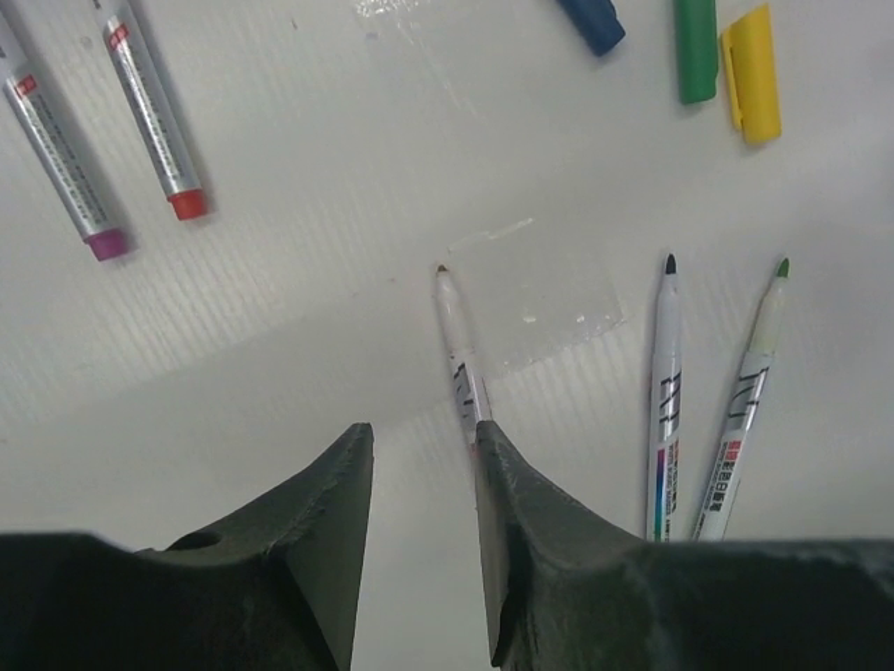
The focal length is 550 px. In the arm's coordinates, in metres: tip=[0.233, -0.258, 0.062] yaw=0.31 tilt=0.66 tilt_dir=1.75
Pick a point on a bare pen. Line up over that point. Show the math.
Bare pen: pixel (454, 336)
Where the gripper would land: (415, 387)
Gap right in the picture ≈ 0.013 m
Gap up in the picture ≈ 0.019 m
Picture right, in the arm's axes = (cos(yaw), sin(yaw)) = (cos(0.31), sin(0.31)) = (0.952, 0.305)
Picture up, in the arm's axes = (-sin(yaw), cos(yaw)) = (-0.305, 0.952)
Move = gap right × picture right + gap up × picture up = 0.013 × (0.952, 0.305) + 0.019 × (-0.305, 0.952) = (0.007, 0.022) m
New position = tip + move = (0.233, -0.258) + (0.007, 0.022) = (0.240, -0.236) m
Length of the move = √(0.007² + 0.022²) = 0.023 m
Lined up already (within 0.02 m)? 0.023 ≥ 0.02, so no
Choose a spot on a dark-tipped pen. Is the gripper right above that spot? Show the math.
Dark-tipped pen: pixel (667, 378)
Where the gripper would land: (415, 387)
Gap right in the picture ≈ 0.091 m
Gap up in the picture ≈ 0.003 m
Picture right, in the arm's axes = (cos(yaw), sin(yaw)) = (cos(0.31), sin(0.31)) = (0.952, 0.305)
Picture up, in the arm's axes = (-sin(yaw), cos(yaw)) = (-0.305, 0.952)
Move = gap right × picture right + gap up × picture up = 0.091 × (0.952, 0.305) + 0.003 × (-0.305, 0.952) = (0.086, 0.031) m
New position = tip + move = (0.233, -0.258) + (0.086, 0.031) = (0.319, -0.227) m
Length of the move = √(0.086² + 0.031²) = 0.091 m
Lined up (within 0.02 m)? 0.091 ≥ 0.02, so no
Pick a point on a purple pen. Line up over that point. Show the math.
Purple pen: pixel (56, 146)
Where the gripper would land: (415, 387)
Gap right in the picture ≈ -0.105 m
Gap up in the picture ≈ 0.079 m
Picture right, in the arm's axes = (cos(yaw), sin(yaw)) = (cos(0.31), sin(0.31)) = (0.952, 0.305)
Picture up, in the arm's axes = (-sin(yaw), cos(yaw)) = (-0.305, 0.952)
Move = gap right × picture right + gap up × picture up = -0.105 × (0.952, 0.305) + 0.079 × (-0.305, 0.952) = (-0.124, 0.043) m
New position = tip + move = (0.233, -0.258) + (-0.124, 0.043) = (0.109, -0.215) m
Length of the move = √((-0.124)² + 0.043²) = 0.131 m
Lined up already (within 0.02 m)? 0.131 ≥ 0.02, so no
